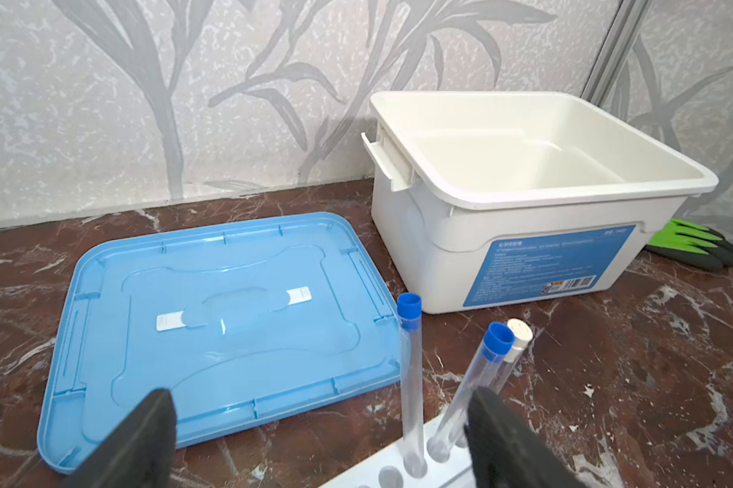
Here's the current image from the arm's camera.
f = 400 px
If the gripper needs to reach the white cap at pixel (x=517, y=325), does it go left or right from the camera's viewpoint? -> Right.
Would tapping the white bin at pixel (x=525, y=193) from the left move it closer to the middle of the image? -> No.
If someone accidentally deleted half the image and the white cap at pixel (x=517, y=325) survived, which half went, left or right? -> Left.
